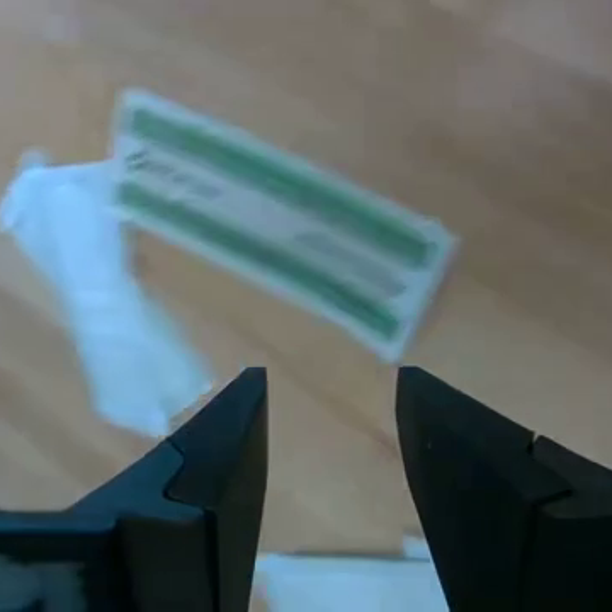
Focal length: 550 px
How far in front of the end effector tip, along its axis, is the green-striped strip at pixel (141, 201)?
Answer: about 5.4 cm
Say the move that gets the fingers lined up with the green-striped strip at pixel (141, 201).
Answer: 5.1 cm to the left / 2.9 cm up
